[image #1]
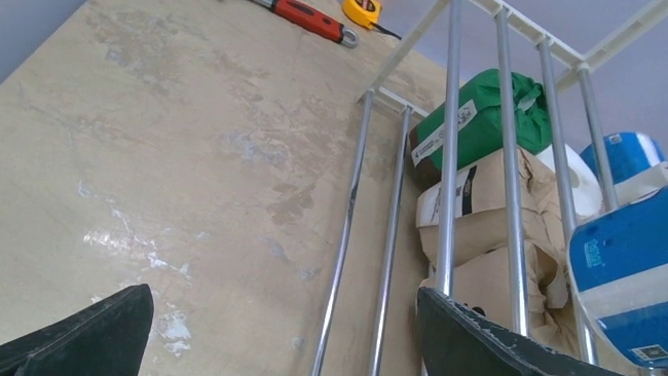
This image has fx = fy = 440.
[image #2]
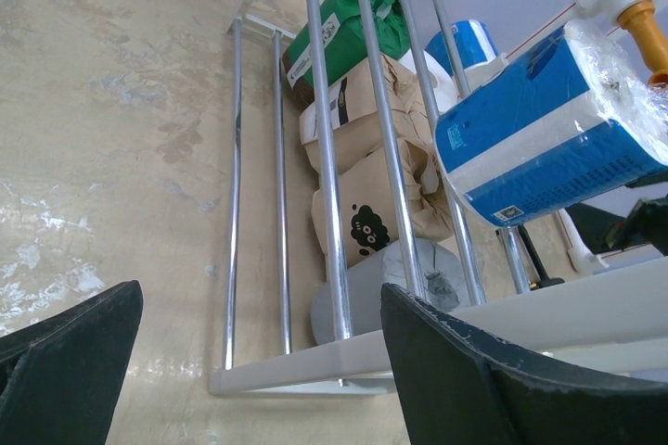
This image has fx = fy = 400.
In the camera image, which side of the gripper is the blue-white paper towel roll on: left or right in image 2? right
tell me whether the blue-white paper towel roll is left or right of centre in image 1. right
